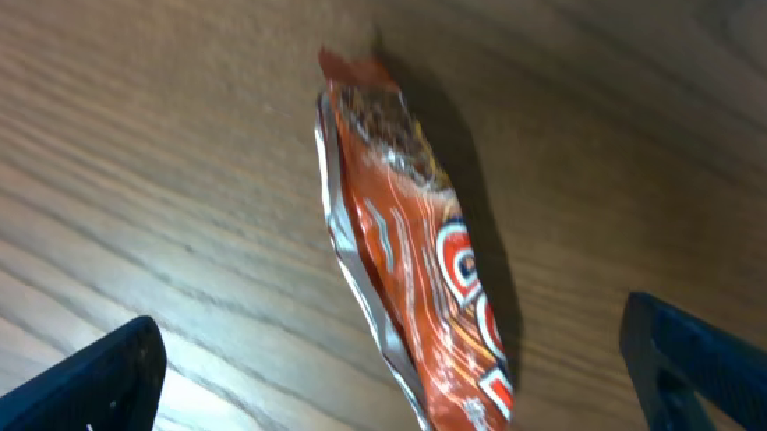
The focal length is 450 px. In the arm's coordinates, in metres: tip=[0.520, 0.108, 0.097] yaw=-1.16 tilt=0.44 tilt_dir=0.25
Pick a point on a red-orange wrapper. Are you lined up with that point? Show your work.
Red-orange wrapper: pixel (399, 235)
Where the gripper would land: (361, 266)
Offset right in the image ≈ 0.014 m
Offset up in the image ≈ 0.014 m
Image right, in the arm's axes = (cos(yaw), sin(yaw)) = (cos(-1.16), sin(-1.16)) = (0.399, -0.917)
Image up, in the arm's axes = (-sin(yaw), cos(yaw)) = (0.917, 0.399)
Move = offset right · image right + offset up · image up = 0.014 · (0.399, -0.917) + 0.014 · (0.917, 0.399) = (0.018, -0.007) m
Target = tip + move = (0.520, 0.108) + (0.018, -0.007) = (0.538, 0.101) m
Distance to move = √(0.018² + (-0.007)²) = 0.019 m
Lined up (within 0.02 m)? 0.019 < 0.02, so yes
